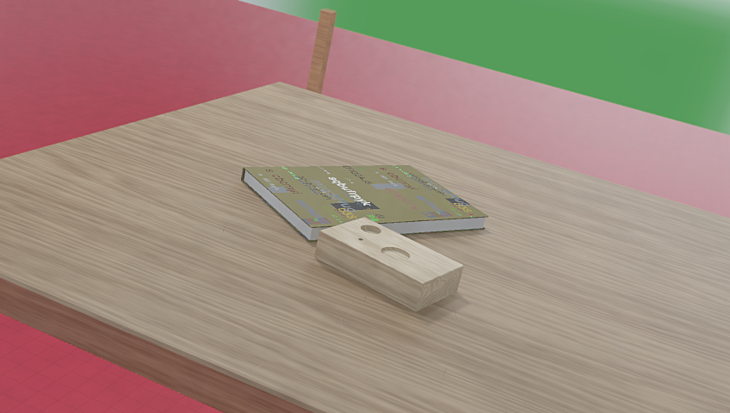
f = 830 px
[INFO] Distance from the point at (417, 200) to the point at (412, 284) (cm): 19.9
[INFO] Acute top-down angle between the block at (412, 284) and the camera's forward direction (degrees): 56
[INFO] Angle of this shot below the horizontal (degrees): 21
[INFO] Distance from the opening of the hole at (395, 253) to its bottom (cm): 0.3
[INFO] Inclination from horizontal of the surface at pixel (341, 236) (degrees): 2
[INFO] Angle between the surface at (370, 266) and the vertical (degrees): 0
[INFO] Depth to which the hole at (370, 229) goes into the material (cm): 0.5
